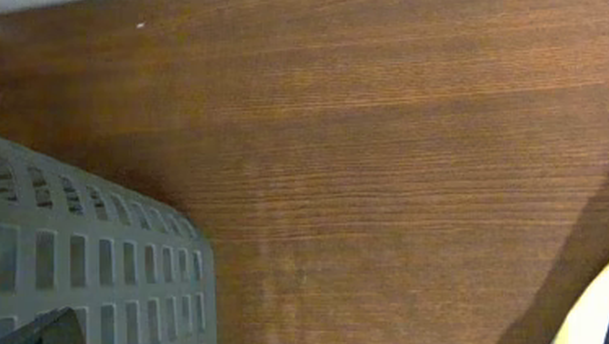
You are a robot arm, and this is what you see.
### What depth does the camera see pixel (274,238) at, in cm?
44.9 centimeters

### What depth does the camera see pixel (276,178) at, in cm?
45.8 centimeters

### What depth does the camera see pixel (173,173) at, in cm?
49.3 centimeters

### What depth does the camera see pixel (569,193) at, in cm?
37.7 centimeters

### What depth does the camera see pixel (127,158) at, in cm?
51.2 centimeters

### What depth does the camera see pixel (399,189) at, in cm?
42.1 centimeters

